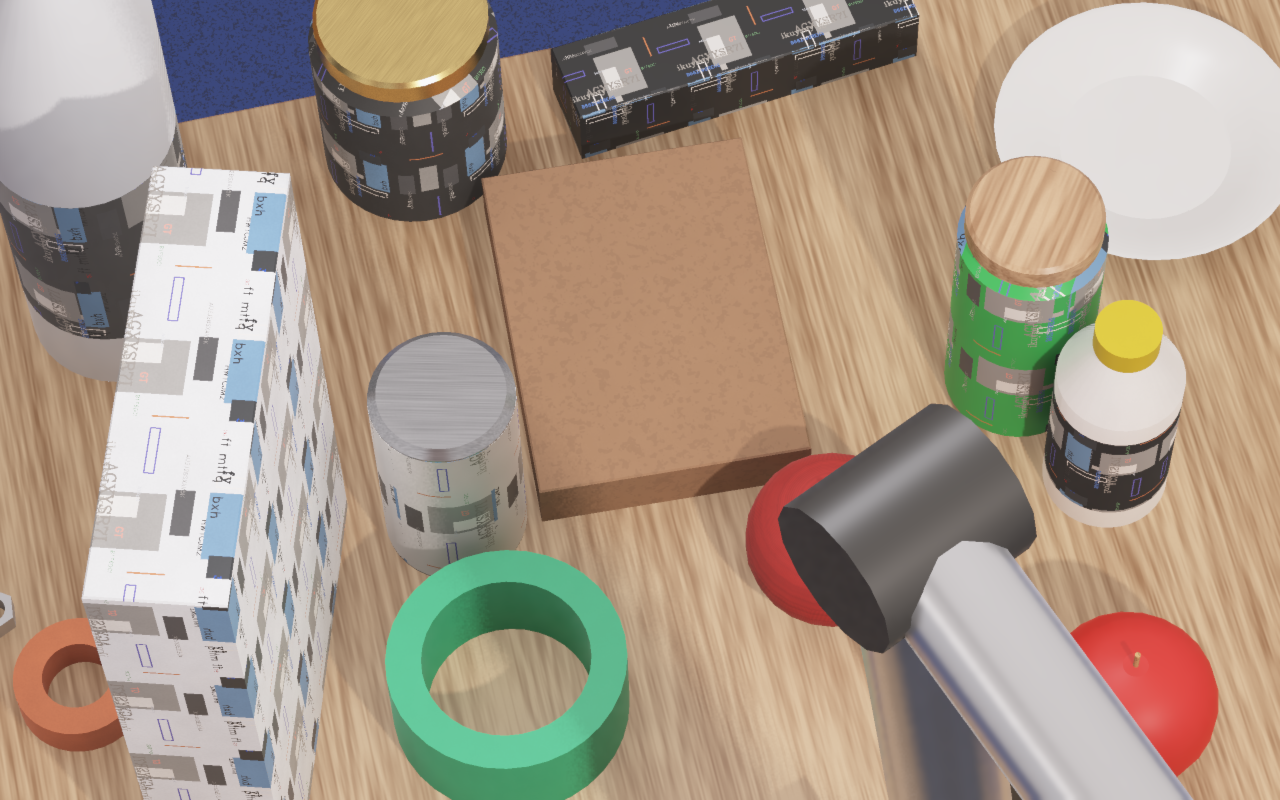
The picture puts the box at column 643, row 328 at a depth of 6.2 feet.
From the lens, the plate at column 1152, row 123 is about 6.5 feet away.
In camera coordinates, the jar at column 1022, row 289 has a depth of 5.9 feet.
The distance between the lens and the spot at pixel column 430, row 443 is 5.8 feet.
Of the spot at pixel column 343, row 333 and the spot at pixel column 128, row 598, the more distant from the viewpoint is the spot at pixel column 343, row 333.
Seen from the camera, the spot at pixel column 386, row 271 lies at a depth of 6.4 feet.
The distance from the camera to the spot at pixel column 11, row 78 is 5.6 feet.
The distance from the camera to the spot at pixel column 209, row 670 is 5.2 feet.
